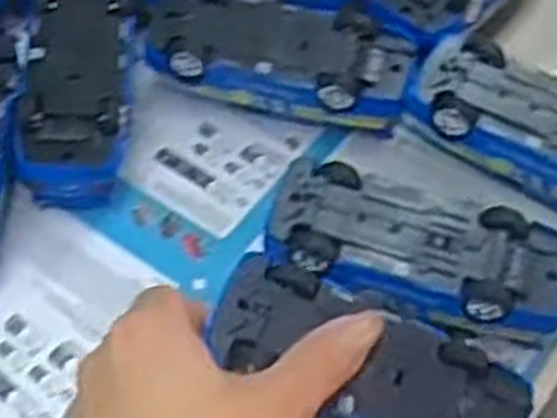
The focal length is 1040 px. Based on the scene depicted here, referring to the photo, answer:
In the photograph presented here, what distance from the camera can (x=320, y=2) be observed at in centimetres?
54.2

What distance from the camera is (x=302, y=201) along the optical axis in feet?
1.478

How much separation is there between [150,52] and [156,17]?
22 millimetres

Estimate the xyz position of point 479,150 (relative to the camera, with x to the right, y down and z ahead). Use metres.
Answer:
(0.093, -0.027, 0.486)

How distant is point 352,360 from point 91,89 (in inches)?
7.40

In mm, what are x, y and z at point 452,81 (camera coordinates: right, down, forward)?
(81, -59, 492)

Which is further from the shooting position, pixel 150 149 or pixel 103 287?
pixel 150 149

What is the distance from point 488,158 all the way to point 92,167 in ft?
0.602

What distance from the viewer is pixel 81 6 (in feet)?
1.689

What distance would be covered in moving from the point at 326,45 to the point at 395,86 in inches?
1.57

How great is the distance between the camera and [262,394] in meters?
0.351

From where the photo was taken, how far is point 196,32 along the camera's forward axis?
508 millimetres

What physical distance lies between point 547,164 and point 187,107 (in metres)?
0.181

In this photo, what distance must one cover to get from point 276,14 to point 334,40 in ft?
0.102

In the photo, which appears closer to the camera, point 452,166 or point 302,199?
point 302,199

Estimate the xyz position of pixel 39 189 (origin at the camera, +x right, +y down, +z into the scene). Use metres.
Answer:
(-0.113, -0.009, 0.485)

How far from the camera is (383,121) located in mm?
510

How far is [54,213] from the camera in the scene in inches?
19.19

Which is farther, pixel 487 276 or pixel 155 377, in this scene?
pixel 487 276

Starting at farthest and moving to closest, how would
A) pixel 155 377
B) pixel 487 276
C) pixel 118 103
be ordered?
pixel 118 103 > pixel 487 276 > pixel 155 377

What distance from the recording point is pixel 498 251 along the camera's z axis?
444 mm

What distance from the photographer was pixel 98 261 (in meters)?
0.476

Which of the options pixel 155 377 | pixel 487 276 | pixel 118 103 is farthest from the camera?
pixel 118 103
